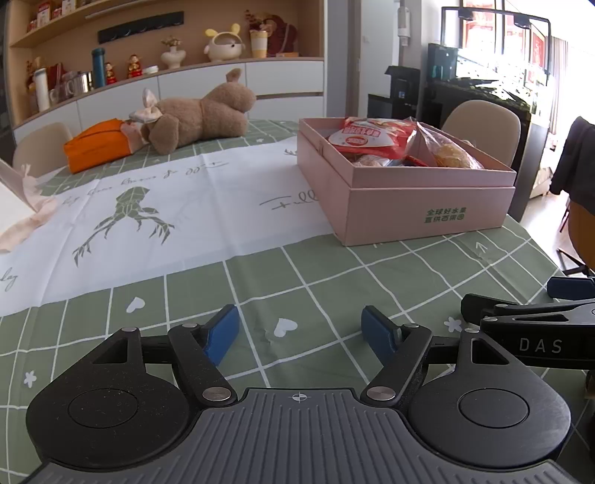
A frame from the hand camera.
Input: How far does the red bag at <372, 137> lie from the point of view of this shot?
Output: roughly 26.5 cm
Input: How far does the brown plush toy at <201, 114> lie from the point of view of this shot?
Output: roughly 45.8 cm
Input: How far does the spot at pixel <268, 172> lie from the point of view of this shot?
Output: roughly 35.0 cm
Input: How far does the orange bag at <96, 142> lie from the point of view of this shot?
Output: roughly 41.0 cm
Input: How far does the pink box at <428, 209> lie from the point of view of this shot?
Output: roughly 21.4 cm
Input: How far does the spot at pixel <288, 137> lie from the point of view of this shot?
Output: roughly 49.2 cm
